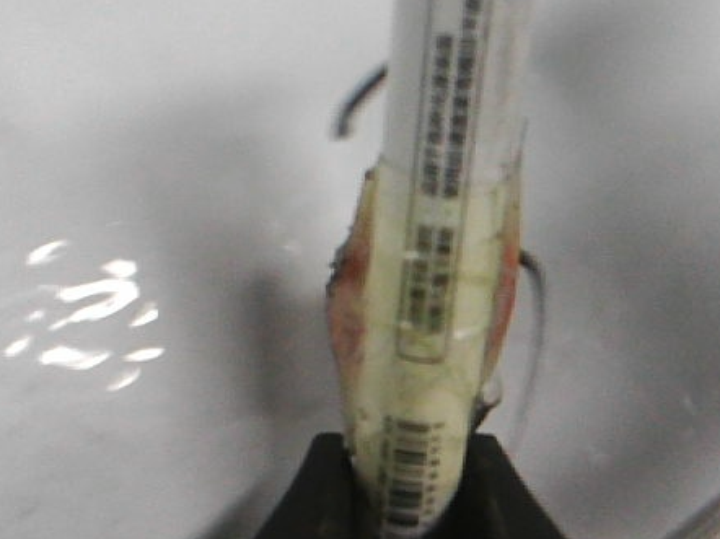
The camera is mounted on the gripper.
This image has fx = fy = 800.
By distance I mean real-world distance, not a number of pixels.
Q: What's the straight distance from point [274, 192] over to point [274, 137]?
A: 1.0 cm
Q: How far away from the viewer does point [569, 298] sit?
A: 18.3 cm
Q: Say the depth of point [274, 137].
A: 14.1 cm
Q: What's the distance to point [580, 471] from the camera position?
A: 17.9 cm
